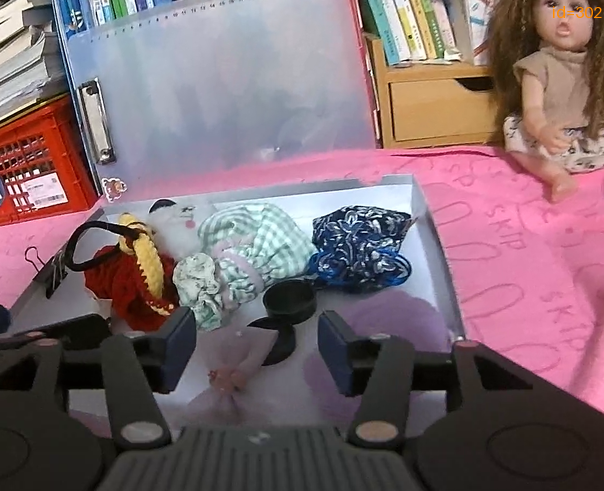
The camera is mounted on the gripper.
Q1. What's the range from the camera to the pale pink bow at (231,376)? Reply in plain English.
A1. From the lens, the pale pink bow at (231,376) is about 20.1cm away.

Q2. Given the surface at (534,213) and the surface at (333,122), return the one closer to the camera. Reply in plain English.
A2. Between the surface at (333,122) and the surface at (534,213), the nearer to the camera turns out to be the surface at (534,213).

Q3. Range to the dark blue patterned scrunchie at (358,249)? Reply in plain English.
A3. From the viewpoint of this photo, the dark blue patterned scrunchie at (358,249) is 25.8cm away.

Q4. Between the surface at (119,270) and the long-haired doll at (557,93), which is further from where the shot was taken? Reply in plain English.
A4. Between the long-haired doll at (557,93) and the surface at (119,270), the object deeper in the scene is the long-haired doll at (557,93).

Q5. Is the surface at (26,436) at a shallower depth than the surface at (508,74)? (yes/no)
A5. yes

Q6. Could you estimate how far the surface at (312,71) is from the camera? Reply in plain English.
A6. The photo places the surface at (312,71) at a depth of 39.7cm.

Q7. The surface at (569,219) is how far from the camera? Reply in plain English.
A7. From the lens, the surface at (569,219) is about 28.9cm away.

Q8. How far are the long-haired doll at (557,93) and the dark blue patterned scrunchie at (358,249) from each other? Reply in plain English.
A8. A string stretched from the long-haired doll at (557,93) to the dark blue patterned scrunchie at (358,249) would measure 27.9cm.

